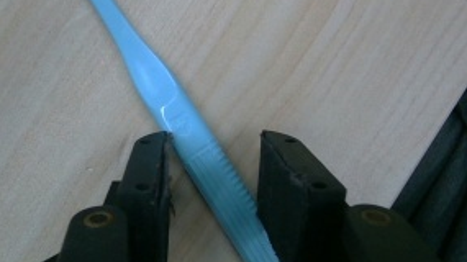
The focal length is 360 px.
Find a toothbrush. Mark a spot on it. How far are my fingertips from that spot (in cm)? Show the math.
Where the fingertips would meet: at (217, 159), depth ≈ 11.4 cm
Toothbrush: at (208, 167), depth ≈ 10.9 cm
Forward = object depth − fingertip depth = 10.9 − 11.4 = -0.5 cm
Right of the fingertips ≈ -0.3 cm
Down from the fingertips ≈ 0.2 cm
Distance = √(forward² + right² + down²) = √((-0.5)² + (-0.3)² + 0.2²) = 0.6 cm
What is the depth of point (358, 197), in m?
0.111
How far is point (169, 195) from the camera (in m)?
0.107
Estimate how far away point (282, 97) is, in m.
0.111
